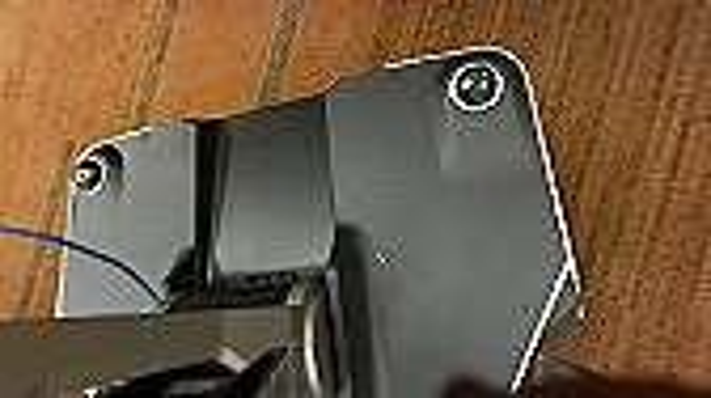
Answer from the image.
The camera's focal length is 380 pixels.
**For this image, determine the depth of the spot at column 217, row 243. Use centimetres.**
Maybe 50.9 centimetres.

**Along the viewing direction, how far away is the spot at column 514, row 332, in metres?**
Looks like 0.370 metres.

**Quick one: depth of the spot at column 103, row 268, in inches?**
20.6 inches.

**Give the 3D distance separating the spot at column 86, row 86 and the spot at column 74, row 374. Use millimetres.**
Around 976 millimetres.

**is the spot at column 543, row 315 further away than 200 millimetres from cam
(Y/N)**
Y

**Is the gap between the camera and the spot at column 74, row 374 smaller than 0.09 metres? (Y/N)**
N

